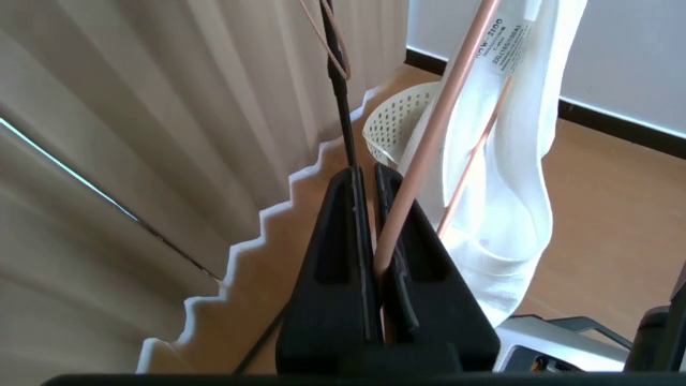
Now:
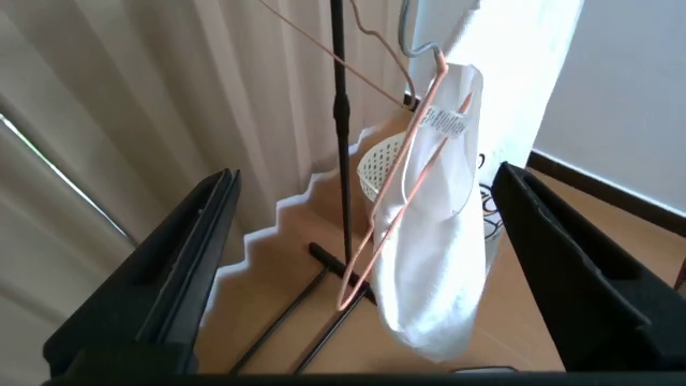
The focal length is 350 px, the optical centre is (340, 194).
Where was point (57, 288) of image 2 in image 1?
[83, 279]
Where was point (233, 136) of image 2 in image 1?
[233, 111]
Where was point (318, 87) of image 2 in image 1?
[315, 50]
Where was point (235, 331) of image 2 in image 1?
[261, 305]
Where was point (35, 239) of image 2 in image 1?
[54, 233]
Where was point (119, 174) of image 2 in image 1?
[124, 161]
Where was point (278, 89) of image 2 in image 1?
[273, 57]
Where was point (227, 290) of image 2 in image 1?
[249, 266]
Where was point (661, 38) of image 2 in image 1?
out of view
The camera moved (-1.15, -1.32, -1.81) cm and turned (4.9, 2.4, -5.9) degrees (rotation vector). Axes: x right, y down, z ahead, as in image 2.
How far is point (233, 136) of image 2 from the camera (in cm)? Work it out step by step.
In image 1: (233, 111)
Lens distortion: small
Without the rotation = (233, 111) rotated by (-4.9, -2.4, 5.9) degrees = (226, 130)
Disparity in x = 226 − 233 = -7 px, too small to triangulate
Estimated depth ≈ 98.2 cm
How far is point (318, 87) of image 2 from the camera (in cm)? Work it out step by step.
In image 1: (315, 50)
Lens distortion: small
Without the rotation = (315, 50) rotated by (-4.9, -2.4, 5.9) degrees = (314, 81)
Disparity in y = 81 − 87 = -6 px, too small to triangulate
Estimated depth ≈ 118.2 cm
